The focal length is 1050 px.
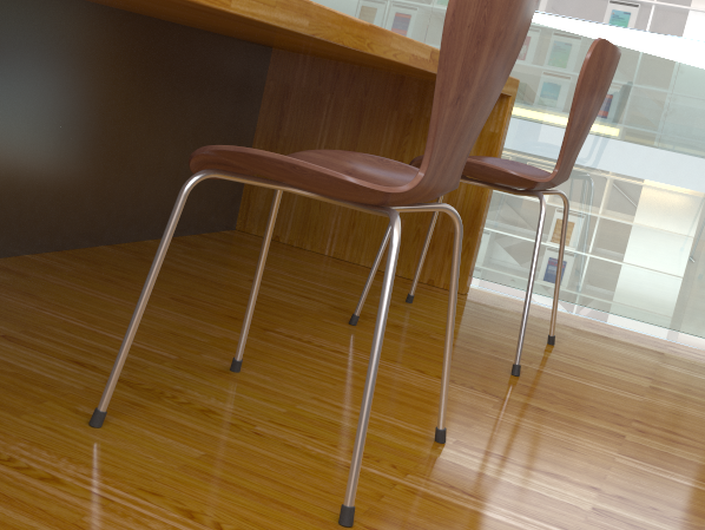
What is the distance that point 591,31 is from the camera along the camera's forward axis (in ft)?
9.46

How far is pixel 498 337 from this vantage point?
2.48 meters

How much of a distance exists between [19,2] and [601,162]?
1.64 m

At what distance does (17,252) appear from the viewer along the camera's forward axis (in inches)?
85.9

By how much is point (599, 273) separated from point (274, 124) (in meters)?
1.02

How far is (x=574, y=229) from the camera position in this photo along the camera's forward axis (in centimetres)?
295

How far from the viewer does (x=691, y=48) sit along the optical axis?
282 cm

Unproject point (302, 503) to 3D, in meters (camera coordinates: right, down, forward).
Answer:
(-0.06, 0.29, 1.28)

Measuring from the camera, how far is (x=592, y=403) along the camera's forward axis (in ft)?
6.82

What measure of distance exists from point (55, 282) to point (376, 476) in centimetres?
91

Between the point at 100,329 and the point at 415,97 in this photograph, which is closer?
the point at 100,329

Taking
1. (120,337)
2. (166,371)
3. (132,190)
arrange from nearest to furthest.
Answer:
1. (166,371)
2. (120,337)
3. (132,190)

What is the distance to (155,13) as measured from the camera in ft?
6.72

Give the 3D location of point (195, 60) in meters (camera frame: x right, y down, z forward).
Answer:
(-0.41, -0.53, 2.66)

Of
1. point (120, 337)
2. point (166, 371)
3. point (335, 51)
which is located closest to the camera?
point (166, 371)

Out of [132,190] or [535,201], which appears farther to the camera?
[535,201]

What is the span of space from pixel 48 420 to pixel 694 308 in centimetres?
203

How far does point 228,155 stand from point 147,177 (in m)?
1.35

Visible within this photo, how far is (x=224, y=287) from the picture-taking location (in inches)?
92.2

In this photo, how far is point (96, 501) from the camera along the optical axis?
1.15m

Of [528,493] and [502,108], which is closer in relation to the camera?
[528,493]

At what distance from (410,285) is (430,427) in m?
1.23

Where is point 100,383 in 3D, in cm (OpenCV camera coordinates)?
(-37, 17, 153)
